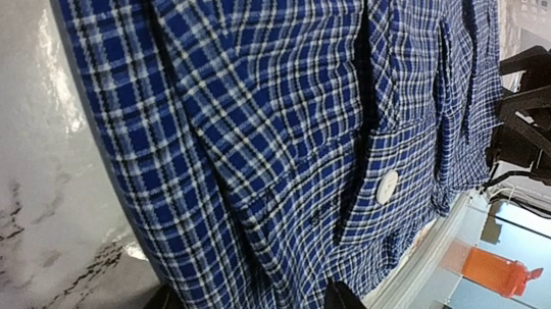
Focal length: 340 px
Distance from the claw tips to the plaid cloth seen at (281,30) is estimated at 3.0 inches.
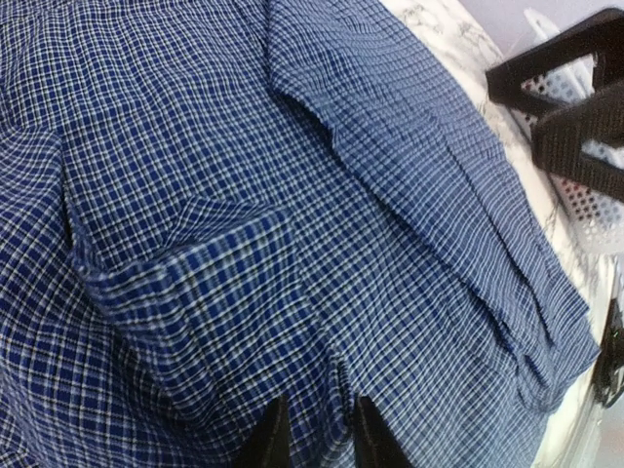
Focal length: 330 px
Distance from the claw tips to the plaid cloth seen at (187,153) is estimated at 5.1 inches.
